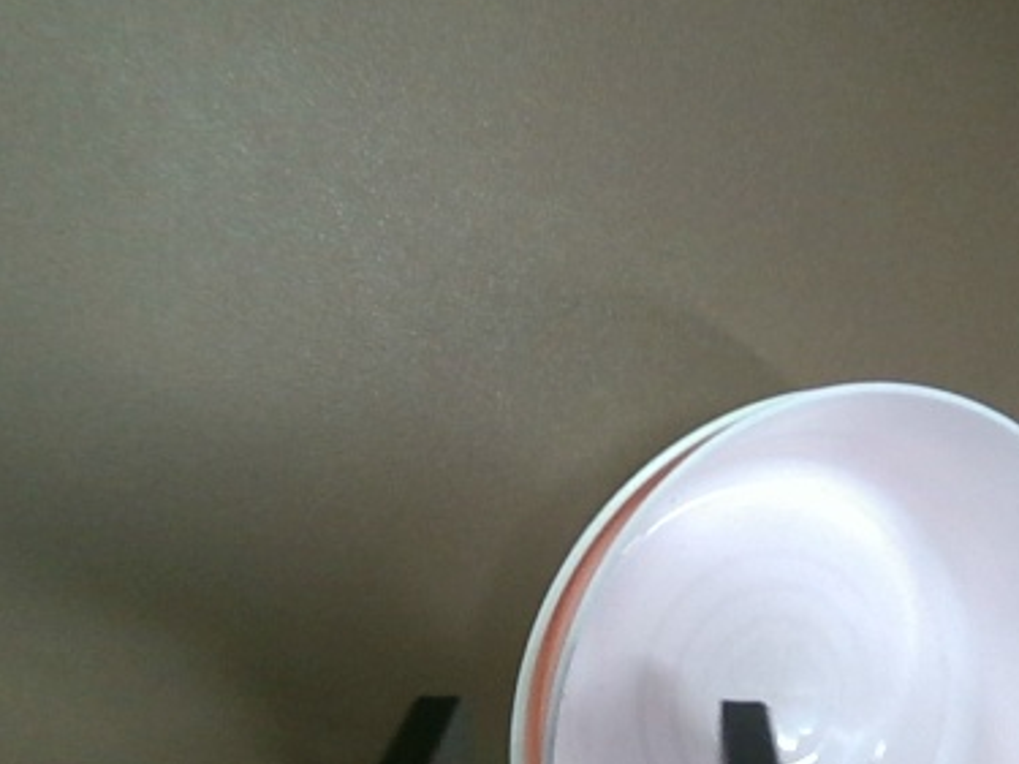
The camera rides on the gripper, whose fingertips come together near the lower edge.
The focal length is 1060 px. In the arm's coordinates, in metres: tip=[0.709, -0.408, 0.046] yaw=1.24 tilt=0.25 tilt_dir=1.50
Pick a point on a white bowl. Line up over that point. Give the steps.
White bowl: pixel (868, 558)
Going straight down, the gripper lands at: (552, 679)
Gap right in the image ≈ 0.067 m
Gap up in the image ≈ 0.019 m
Image right, in the arm's axes = (cos(yaw), sin(yaw)) = (cos(1.24), sin(1.24)) = (0.325, 0.946)
Image up, in the arm's axes = (-sin(yaw), cos(yaw)) = (-0.946, 0.325)
Move = gap right × image right + gap up × image up = 0.067 × (0.325, 0.946) + 0.019 × (-0.946, 0.325) = (0.004, 0.070) m
New position = tip + move = (0.709, -0.408) + (0.004, 0.070) = (0.713, -0.338) m
Distance to move = √(0.004² + 0.070²) = 0.070 m
Lined up before moving (within 0.02 m)? 0.070 ≥ 0.02, so no
